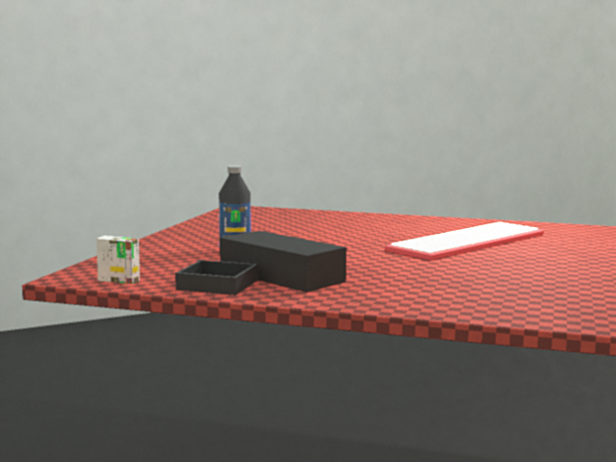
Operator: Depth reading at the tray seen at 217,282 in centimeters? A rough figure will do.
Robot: 154 cm
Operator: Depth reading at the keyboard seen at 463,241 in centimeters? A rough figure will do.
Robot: 195 cm
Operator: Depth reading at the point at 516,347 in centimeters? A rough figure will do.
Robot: 367 cm
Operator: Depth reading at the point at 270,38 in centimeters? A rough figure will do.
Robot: 420 cm
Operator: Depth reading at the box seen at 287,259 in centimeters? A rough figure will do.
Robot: 158 cm
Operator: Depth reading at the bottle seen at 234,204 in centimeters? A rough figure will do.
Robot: 183 cm
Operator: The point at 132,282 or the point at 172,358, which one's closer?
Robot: The point at 132,282
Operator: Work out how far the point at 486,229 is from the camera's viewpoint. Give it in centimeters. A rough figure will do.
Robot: 209 cm
